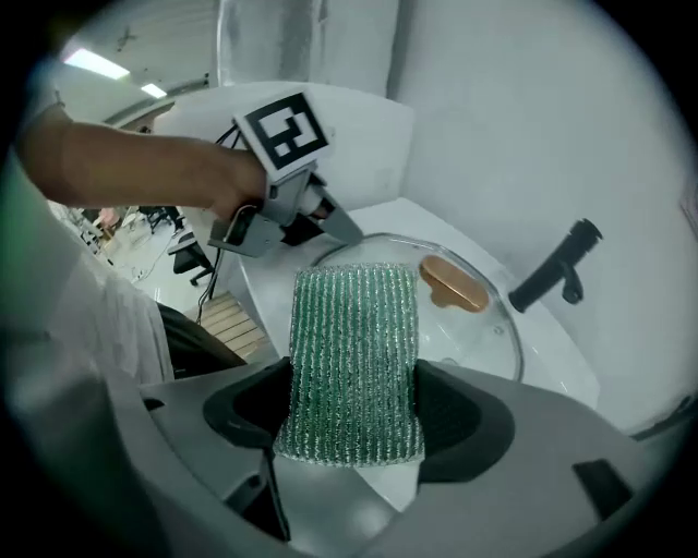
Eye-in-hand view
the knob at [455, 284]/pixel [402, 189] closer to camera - the knob at [455, 284]
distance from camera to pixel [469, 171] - 27.8 centimeters
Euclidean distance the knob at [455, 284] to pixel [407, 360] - 9.5 centimeters
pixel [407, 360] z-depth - 7.6 centimeters
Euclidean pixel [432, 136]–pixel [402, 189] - 16.3 centimeters
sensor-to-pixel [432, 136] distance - 29.7 centimeters
